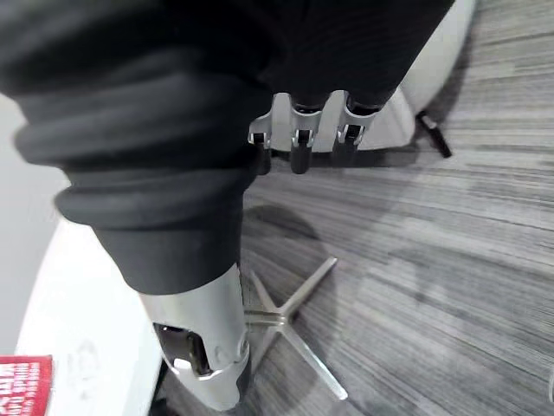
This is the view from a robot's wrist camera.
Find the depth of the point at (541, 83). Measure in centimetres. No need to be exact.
Close to 58 centimetres.
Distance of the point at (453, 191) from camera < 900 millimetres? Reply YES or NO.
YES
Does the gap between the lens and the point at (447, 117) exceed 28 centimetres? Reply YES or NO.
YES
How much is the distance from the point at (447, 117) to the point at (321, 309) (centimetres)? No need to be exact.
It's about 64 centimetres.
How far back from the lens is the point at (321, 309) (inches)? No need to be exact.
I'd estimate 31 inches.
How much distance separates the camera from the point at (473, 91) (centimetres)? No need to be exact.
68 centimetres.
